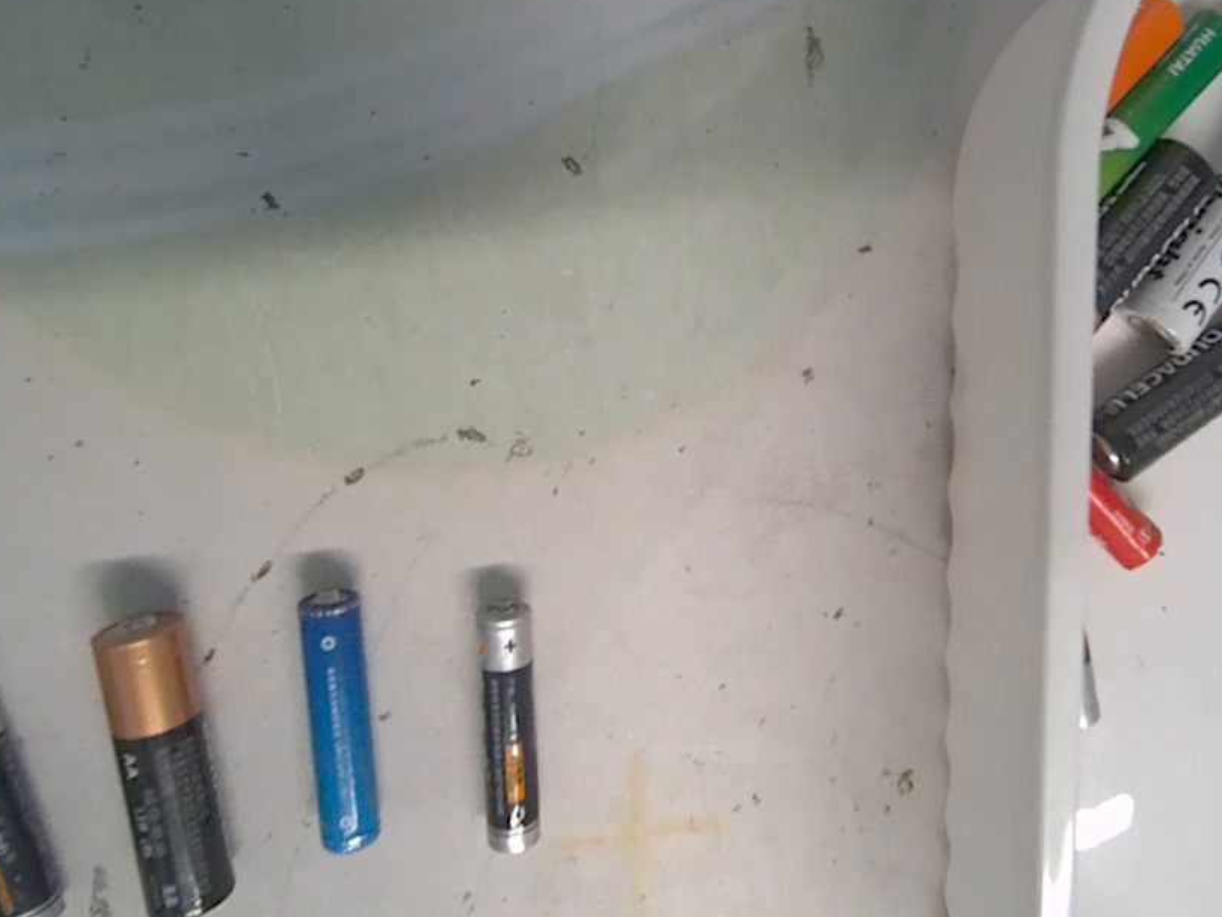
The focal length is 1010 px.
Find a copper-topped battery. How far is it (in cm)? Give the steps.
Location: (139, 646)
Opposite edges: (135, 616), (159, 734)
Span in the image = √((159 − 135)² + (734 − 616)²) = 120 px
True span ≈ 1.9 cm
Distance = focal length × true span / span in the image = 1010 × 1.9 / 120 = 16.0 cm
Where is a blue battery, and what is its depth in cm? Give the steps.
Location: (331, 620)
Opposite edges: (327, 588), (354, 849)
Span in the image = √((354 − 327)² + (849 − 588)²) = 262 px
True span ≈ 4.5 cm
Distance = focal length × true span / span in the image = 1010 × 4.5 / 262 = 17.3 cm
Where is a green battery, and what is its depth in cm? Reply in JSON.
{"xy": [1206, 55], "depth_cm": 18.3}
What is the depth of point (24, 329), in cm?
16.7
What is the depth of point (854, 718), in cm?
20.2
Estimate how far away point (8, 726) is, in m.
0.176
